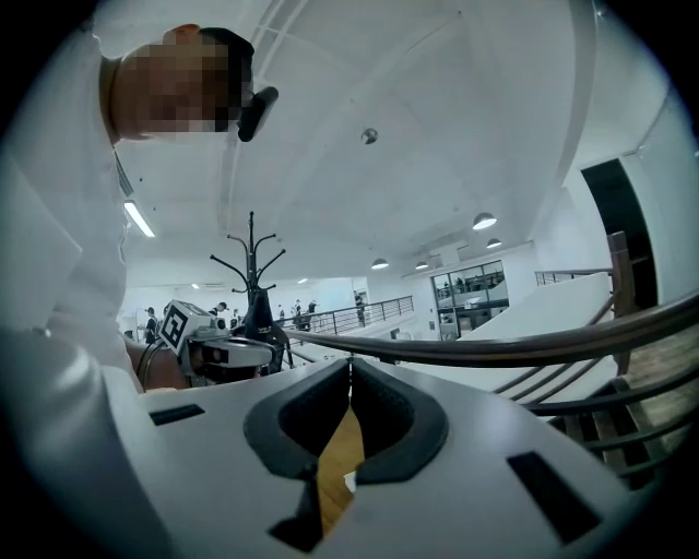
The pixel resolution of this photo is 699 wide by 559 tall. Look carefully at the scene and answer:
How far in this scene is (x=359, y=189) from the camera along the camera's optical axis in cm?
333.6

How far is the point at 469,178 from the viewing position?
2946 mm

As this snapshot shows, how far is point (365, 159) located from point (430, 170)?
1416 millimetres

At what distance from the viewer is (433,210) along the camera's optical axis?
4212 mm

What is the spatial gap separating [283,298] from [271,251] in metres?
1.58

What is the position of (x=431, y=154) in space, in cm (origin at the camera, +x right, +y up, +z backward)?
(147.1, 225.3, -245.3)

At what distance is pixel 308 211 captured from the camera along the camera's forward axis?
150.27 inches

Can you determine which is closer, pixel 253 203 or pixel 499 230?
pixel 253 203

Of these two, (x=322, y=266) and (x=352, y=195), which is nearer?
(x=352, y=195)

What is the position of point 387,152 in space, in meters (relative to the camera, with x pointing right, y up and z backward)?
(0.605, 2.158, -2.431)

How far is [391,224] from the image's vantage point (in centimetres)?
487.7

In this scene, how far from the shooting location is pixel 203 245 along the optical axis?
321.8cm

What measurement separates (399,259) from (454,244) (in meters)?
2.34

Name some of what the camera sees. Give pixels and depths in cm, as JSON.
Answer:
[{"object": "black coat rack", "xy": [252, 272], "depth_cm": 76.8}]

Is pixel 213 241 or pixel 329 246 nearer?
pixel 213 241

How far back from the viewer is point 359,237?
5.43m

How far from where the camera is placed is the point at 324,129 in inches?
74.11

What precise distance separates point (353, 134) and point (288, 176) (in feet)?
4.47
